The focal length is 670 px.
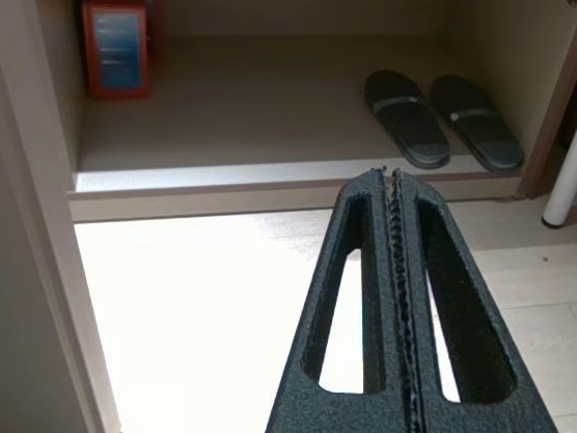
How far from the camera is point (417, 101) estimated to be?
4.282ft

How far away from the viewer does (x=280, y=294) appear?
1.057 meters

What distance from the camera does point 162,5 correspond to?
141.8 centimetres

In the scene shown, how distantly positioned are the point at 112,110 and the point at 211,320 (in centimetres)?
50.2

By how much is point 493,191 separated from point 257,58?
1.850ft

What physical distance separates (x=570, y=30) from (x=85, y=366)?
0.874 meters

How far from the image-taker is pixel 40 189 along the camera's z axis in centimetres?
57.0

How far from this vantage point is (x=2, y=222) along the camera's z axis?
57.2 centimetres

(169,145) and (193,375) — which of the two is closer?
(193,375)

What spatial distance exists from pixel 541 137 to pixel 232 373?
2.265 ft

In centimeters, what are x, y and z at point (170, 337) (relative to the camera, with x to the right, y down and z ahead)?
(-17.4, 18.1, 99.4)

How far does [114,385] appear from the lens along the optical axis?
3.073 ft

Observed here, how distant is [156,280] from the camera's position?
1.065 meters

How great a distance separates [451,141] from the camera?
1.260 metres

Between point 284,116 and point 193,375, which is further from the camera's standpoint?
point 284,116

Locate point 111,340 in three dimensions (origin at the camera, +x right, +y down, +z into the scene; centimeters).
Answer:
(-25.9, 18.2, 98.7)

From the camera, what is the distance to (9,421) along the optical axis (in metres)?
0.814

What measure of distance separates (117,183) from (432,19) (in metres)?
0.814

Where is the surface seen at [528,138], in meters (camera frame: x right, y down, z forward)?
(0.442, -0.142, 1.205)

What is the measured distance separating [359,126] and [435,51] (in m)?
0.322
